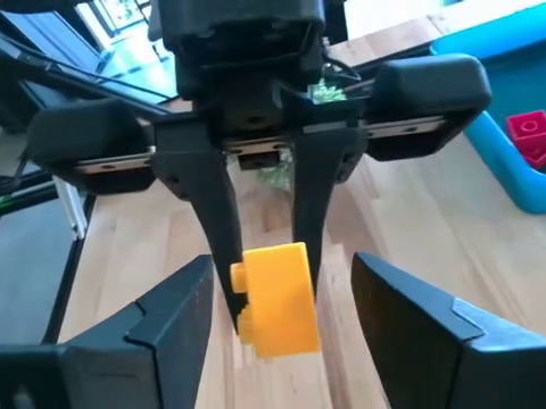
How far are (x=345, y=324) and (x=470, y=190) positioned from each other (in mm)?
200

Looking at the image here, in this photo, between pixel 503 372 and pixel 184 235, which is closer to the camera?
pixel 503 372

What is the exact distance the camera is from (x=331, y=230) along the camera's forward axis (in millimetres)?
423

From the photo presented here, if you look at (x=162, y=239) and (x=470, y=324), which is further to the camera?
(x=162, y=239)

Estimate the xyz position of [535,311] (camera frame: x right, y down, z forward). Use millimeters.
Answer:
(218, 90, 318)

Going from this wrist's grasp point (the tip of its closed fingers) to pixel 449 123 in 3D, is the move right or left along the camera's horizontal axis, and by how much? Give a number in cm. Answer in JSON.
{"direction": "right", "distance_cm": 7.1}

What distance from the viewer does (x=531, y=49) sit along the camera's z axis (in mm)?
508

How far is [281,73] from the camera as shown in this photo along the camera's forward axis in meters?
0.155

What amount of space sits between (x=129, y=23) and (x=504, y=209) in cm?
369.9

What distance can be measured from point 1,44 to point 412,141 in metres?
0.492

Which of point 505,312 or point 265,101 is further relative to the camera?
point 505,312

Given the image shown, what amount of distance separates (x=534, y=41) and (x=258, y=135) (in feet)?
1.722

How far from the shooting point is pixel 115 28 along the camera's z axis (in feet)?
10.572

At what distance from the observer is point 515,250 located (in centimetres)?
35.4

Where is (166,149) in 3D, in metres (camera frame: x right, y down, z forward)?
(-0.047, -0.024, 0.158)

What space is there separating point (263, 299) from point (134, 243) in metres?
0.424

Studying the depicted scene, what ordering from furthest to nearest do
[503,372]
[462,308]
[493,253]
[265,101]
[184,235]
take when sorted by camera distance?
[184,235], [493,253], [265,101], [462,308], [503,372]

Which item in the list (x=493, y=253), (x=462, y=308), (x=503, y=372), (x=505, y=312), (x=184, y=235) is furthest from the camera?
(x=184, y=235)

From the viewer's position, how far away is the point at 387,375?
0.285 ft

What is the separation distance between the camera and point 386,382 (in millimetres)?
88

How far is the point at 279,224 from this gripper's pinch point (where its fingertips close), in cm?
33.9

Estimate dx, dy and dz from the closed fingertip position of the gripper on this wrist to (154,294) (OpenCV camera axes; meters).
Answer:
(-0.029, 0.000, -0.033)

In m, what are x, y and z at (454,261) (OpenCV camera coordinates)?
(0.173, 0.055, 0.363)

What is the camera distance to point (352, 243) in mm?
405

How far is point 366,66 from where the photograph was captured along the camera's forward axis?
562 millimetres

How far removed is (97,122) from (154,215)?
0.393 metres

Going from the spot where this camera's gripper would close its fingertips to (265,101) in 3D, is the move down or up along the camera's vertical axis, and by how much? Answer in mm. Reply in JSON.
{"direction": "up", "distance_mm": 59}
